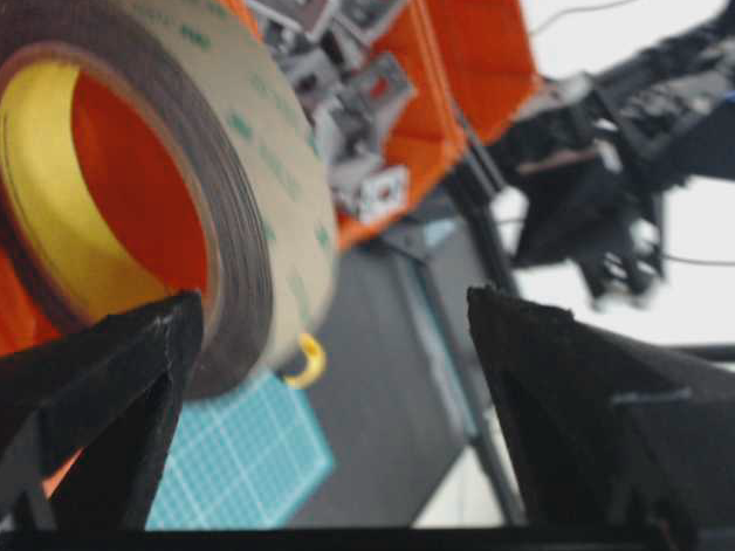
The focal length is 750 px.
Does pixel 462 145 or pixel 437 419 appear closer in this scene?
pixel 462 145

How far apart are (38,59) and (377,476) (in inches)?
23.55

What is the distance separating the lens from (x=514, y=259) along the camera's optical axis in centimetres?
43.1

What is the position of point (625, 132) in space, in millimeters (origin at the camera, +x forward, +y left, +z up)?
(459, -159, 88)

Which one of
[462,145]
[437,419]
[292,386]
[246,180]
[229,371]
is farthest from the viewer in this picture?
[437,419]

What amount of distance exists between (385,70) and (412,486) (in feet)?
1.800

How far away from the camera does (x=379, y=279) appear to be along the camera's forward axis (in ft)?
2.458

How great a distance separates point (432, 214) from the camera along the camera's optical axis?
0.754m

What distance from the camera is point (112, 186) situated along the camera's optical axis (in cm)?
23.8

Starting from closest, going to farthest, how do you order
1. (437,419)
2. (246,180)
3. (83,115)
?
(246,180) → (83,115) → (437,419)

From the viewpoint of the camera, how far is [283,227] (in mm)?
168

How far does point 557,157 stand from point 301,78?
211 mm

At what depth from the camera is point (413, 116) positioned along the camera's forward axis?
0.317 m

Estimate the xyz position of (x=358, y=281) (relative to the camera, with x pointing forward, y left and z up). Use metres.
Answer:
(0.723, 0.009, -0.006)

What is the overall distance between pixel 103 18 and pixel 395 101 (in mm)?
151

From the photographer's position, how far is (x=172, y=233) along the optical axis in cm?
23.8

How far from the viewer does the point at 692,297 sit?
33.90 inches

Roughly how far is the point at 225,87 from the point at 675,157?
1.220 ft

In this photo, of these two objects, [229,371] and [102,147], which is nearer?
[229,371]

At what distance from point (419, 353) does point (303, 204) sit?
24.68 inches

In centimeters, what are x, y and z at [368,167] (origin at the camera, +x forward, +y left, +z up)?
(28.7, 0.0, 4.1)

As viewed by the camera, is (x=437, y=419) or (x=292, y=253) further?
(x=437, y=419)

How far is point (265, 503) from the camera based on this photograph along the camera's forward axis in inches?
23.60
